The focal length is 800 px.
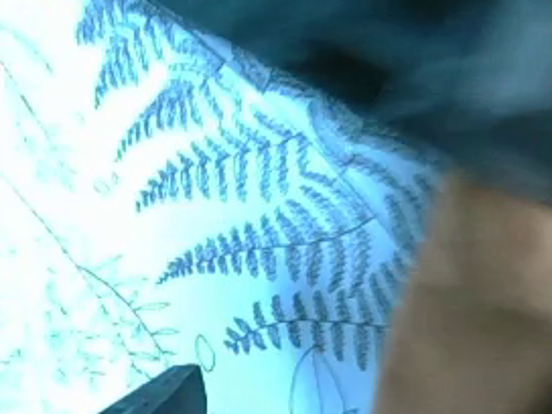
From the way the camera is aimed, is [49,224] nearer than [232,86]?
No

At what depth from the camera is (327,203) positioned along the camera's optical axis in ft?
0.58

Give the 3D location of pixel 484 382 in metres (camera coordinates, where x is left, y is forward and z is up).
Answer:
(-0.039, 0.144, -0.033)

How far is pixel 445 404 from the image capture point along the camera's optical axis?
0.482 feet

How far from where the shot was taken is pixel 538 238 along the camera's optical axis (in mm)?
140

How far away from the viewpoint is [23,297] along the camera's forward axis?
0.21m

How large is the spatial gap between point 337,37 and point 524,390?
0.10 meters

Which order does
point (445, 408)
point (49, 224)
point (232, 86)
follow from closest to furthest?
point (445, 408), point (232, 86), point (49, 224)

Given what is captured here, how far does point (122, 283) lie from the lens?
0.656 feet

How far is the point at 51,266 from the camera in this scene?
0.681 ft

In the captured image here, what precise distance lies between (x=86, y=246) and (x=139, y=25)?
54 millimetres

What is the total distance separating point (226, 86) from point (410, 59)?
0.380 feet

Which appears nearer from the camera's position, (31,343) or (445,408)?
(445,408)

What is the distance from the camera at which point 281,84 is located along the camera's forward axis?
17.6 centimetres

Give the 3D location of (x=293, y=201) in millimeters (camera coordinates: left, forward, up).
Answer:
(-4, 180, 1)

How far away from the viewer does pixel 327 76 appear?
7.4cm

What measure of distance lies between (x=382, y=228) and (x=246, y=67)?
0.05 meters

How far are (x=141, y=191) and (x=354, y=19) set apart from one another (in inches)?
5.19

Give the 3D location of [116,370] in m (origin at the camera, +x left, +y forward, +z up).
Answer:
(0.039, 0.204, -0.041)

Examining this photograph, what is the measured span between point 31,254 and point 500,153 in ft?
0.49

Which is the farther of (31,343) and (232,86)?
(31,343)

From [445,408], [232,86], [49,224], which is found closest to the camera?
[445,408]

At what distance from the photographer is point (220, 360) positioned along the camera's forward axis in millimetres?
192
